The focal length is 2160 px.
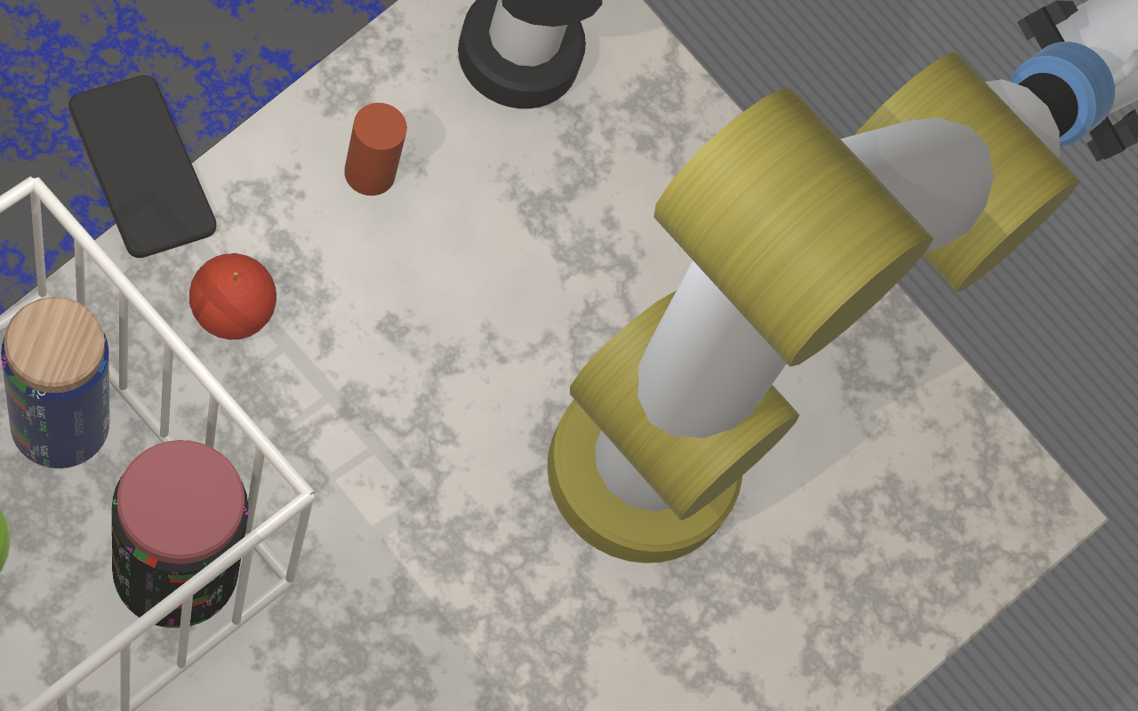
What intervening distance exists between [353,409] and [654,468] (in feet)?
0.847

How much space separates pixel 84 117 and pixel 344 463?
0.334 metres

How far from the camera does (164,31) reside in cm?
168.6

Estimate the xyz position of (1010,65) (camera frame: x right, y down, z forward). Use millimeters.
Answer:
(581, -382, 2850)

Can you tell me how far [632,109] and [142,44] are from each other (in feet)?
1.276

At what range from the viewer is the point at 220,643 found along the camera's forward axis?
4.940 ft

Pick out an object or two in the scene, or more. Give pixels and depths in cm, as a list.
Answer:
- jar (57, 382): 139.6 cm
- phone (142, 166): 162.8 cm

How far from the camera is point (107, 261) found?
1398 mm

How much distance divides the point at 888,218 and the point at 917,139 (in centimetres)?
14.9

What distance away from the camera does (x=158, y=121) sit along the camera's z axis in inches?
64.76

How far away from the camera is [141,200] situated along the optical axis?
1616mm

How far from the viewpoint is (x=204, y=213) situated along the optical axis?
1.622 metres

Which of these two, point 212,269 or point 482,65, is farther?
point 482,65

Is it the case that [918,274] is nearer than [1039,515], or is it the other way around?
[1039,515]

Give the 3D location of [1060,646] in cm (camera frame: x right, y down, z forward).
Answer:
(57.5, 34.1, 253.4)

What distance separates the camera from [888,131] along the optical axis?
1.323 metres

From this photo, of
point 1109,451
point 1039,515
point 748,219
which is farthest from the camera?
point 1109,451

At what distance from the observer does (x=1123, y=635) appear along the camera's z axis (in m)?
2.555
